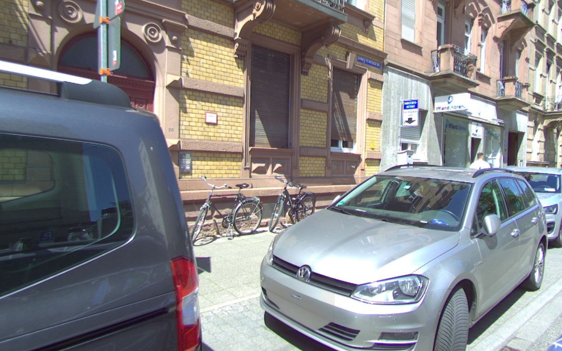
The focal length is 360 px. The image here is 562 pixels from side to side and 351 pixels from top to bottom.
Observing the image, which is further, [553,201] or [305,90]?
[305,90]

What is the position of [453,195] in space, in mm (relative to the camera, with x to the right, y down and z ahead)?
(1479, 166, 3058)

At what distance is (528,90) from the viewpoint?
18.6 metres

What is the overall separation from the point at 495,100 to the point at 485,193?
14.5 metres

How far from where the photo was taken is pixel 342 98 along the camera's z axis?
933 centimetres

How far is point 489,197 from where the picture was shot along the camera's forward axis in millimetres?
3720

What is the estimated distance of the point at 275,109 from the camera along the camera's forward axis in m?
7.86

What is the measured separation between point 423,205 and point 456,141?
10578 millimetres

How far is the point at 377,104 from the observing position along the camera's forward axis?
32.8ft

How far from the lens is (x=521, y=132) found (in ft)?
60.5

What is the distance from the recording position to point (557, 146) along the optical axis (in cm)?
2245

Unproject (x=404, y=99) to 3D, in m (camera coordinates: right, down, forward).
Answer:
(3.42, -2.00, 9.74)

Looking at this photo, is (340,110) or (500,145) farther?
(500,145)

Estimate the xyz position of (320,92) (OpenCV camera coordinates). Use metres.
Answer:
(0.99, -1.93, 8.58)

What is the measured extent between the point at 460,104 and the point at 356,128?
626 centimetres

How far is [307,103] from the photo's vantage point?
8.22m

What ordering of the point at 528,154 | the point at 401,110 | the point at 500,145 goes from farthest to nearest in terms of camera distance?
the point at 528,154 → the point at 500,145 → the point at 401,110

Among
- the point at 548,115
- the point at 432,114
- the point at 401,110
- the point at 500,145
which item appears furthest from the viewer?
the point at 548,115

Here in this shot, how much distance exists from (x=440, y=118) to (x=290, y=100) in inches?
278

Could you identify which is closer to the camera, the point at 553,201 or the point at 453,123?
the point at 553,201

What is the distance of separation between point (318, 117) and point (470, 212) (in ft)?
15.4

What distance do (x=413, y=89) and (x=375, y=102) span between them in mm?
2072

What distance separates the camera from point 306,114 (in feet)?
27.3
